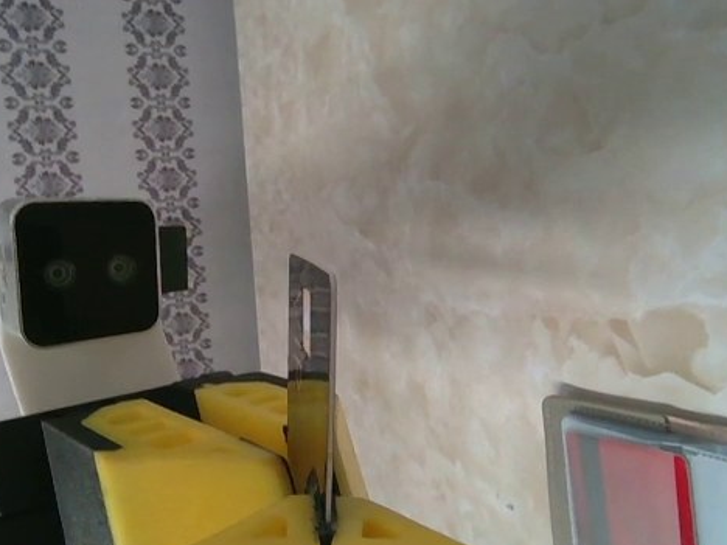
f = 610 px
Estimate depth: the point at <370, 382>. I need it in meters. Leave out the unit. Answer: 0.437
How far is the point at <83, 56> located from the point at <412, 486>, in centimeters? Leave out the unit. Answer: 58.9
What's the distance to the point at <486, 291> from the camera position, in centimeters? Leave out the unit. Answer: 30.7
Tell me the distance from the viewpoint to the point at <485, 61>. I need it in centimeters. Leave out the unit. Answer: 29.2
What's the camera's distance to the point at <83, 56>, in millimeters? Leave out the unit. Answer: 677
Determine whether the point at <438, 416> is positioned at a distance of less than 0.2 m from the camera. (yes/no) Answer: no
